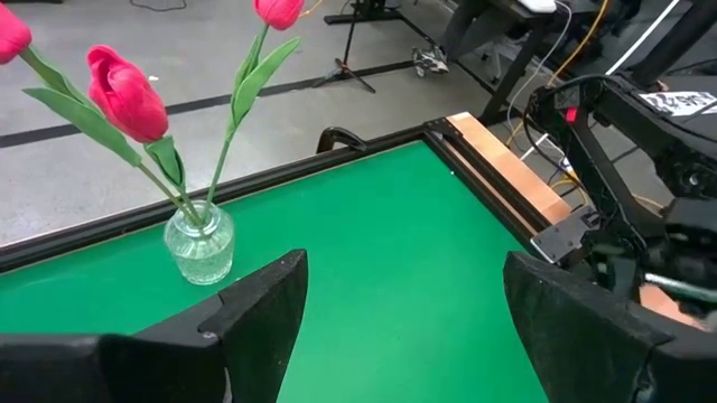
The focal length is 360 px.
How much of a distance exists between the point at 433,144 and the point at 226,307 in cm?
66.8

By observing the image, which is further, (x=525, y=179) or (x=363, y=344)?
(x=525, y=179)

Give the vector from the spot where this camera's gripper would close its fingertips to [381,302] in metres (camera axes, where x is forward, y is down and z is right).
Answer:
(0.374, 0.111, 0.016)

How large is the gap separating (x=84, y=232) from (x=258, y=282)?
0.47 meters

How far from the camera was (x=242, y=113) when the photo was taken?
33.2 centimetres

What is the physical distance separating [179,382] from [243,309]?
0.02 metres

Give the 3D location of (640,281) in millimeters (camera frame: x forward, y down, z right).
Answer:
(398, 85, 308)

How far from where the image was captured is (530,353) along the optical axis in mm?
90

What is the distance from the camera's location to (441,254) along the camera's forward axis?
0.56 m

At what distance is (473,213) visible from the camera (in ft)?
2.06

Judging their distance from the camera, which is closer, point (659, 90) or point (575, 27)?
point (659, 90)

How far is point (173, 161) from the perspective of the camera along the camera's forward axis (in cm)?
23.8

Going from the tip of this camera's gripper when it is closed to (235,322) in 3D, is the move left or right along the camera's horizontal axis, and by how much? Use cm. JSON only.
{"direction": "left", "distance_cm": 3.4}

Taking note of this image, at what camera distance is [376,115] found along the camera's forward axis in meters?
2.12

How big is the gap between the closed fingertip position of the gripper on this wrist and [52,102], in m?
0.25

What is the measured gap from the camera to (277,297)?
8.6cm

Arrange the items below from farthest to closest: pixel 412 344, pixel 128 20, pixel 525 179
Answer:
pixel 128 20 → pixel 525 179 → pixel 412 344

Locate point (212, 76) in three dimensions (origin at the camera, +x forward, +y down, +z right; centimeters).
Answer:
(200.7, -71.5, -83.1)

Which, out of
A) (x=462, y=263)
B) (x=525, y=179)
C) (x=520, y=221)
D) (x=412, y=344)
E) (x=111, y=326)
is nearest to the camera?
(x=111, y=326)

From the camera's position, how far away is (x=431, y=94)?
240.6 centimetres

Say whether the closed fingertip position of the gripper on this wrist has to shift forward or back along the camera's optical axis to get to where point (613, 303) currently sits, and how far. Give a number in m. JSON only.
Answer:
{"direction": "back", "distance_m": 0.039}

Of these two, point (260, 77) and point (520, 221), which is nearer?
point (260, 77)

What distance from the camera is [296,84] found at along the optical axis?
2.13 meters

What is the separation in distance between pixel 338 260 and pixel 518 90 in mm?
2245

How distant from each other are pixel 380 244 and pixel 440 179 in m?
0.20

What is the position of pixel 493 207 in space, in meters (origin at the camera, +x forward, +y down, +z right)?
(0.636, 0.004, 0.231)

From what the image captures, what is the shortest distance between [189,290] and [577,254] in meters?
0.56
